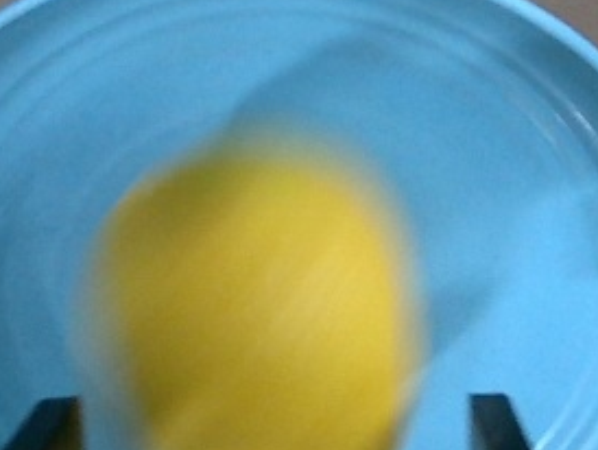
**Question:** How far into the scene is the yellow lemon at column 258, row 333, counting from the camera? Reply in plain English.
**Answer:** 21 cm or so.

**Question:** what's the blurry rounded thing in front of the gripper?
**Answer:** it's a smooth yellow object that looks like it could be a lemon, but it's too blurry to be sure.

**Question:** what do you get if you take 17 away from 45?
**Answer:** 28

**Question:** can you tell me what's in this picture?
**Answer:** a blurry yellow rounded object close to the camera over a blue dish, with two dark gripper tips at the bottom corners.

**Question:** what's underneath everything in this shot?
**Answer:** a round blue plate or shallow dish

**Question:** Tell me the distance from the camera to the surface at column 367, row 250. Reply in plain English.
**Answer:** 20 cm or so.

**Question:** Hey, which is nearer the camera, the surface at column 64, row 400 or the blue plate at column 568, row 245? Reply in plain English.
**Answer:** The surface at column 64, row 400 is closer to the camera.

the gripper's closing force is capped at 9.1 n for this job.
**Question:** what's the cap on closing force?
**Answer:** the closing force is capped at 9.1 n.

